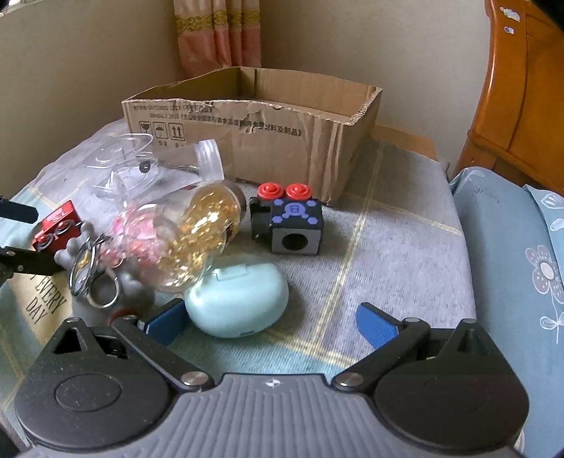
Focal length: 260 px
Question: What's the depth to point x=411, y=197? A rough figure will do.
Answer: 9 inches

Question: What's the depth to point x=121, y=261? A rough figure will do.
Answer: 5 inches

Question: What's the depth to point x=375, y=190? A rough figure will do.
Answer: 10 inches

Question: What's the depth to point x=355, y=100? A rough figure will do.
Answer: 14 inches

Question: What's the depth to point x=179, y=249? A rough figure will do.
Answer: 5 inches

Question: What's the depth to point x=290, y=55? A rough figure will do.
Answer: 30 inches

